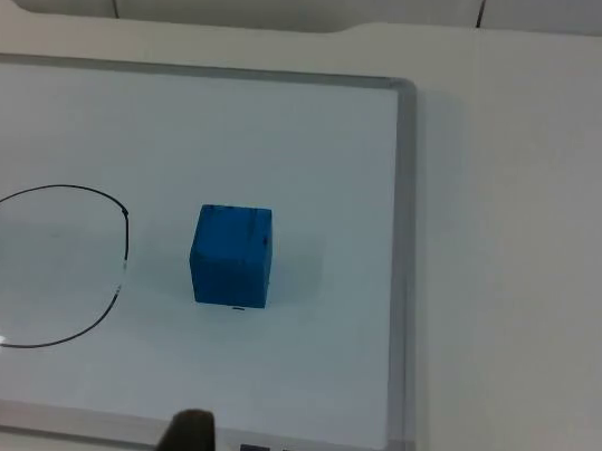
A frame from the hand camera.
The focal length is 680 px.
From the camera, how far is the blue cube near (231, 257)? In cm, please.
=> 43 cm
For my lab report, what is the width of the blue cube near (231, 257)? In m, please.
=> 0.05 m
